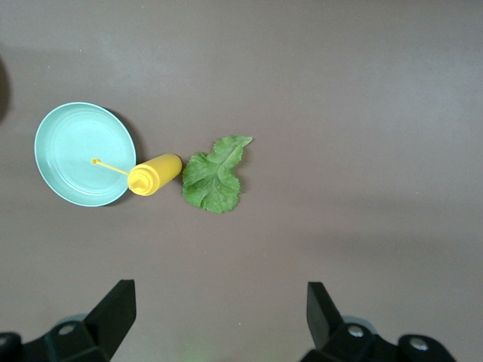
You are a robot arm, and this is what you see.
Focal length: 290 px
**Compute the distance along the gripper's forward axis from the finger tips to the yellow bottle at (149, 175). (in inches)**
10.3

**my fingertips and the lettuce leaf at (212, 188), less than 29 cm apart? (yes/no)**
No.

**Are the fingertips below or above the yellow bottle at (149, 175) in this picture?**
Below.

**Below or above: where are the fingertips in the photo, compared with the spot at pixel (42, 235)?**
Below.

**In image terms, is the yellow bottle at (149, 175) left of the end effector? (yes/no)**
Yes.

